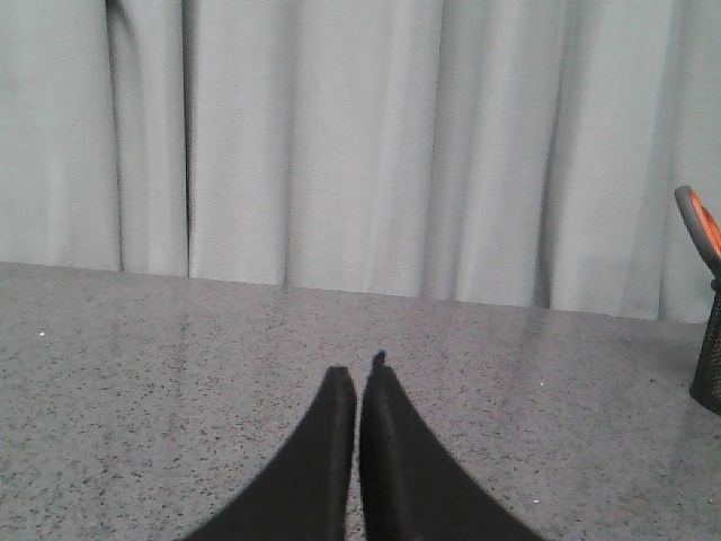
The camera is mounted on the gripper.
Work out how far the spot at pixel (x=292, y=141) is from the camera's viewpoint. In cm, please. 62.3 cm or so.
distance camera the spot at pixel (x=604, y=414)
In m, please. Roughly 0.421 m from the viewpoint.
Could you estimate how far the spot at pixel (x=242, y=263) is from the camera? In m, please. 0.628 m or so.
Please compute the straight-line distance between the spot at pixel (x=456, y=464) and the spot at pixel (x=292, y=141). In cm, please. Best guess: 57.2 cm.
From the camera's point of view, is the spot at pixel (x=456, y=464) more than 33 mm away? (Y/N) Y
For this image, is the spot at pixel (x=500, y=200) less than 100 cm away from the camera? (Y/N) Y
